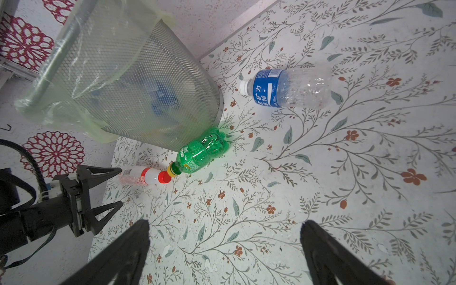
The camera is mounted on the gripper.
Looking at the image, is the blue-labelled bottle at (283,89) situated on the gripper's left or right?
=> I'd say right.
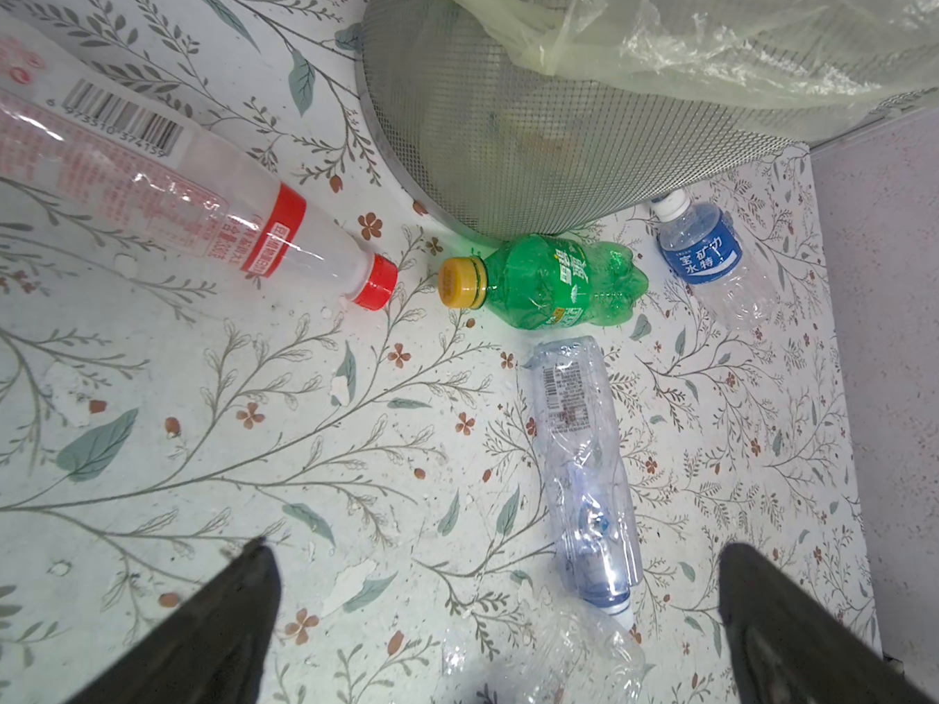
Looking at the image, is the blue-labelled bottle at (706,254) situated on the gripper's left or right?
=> I'd say right.
